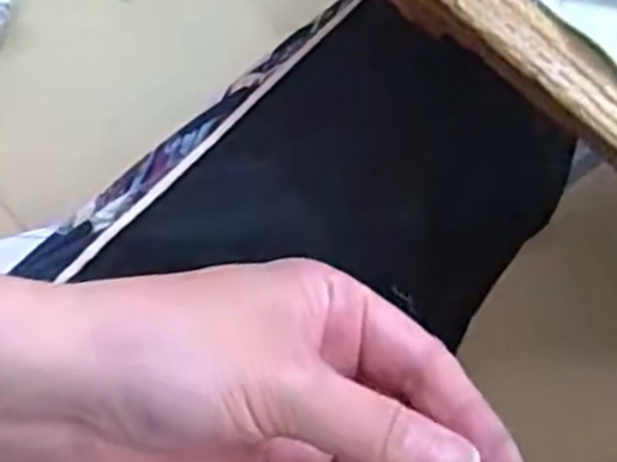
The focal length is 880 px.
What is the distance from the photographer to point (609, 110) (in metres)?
0.308

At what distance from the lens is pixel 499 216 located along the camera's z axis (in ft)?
1.524

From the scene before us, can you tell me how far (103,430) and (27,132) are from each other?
67.8 cm

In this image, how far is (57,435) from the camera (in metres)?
0.230

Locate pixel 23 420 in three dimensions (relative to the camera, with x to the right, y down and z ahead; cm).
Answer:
(-7.4, 4.9, 22.8)

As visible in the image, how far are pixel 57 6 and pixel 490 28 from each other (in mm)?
643

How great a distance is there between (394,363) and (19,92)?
68.4cm

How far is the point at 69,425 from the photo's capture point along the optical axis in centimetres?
22.8

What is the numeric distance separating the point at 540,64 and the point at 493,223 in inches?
6.50

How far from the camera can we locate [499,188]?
0.460 meters

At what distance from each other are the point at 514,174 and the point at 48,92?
1.785 ft

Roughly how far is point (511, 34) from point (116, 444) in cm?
19.3

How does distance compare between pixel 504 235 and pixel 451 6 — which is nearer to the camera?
pixel 451 6

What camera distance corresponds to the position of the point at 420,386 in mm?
253

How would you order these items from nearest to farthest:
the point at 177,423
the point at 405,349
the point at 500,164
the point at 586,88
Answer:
the point at 177,423 < the point at 405,349 < the point at 586,88 < the point at 500,164

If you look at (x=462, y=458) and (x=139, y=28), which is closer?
(x=462, y=458)

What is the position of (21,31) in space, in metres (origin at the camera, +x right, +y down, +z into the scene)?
(-0.277, -0.192, 0.849)

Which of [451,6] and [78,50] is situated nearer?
[451,6]

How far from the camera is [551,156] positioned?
1.483 ft

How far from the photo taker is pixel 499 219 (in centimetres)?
46.6

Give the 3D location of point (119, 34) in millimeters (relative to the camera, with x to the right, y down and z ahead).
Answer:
(-185, -192, 863)

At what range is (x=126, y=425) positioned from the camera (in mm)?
222

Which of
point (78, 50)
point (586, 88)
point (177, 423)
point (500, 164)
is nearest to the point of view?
point (177, 423)
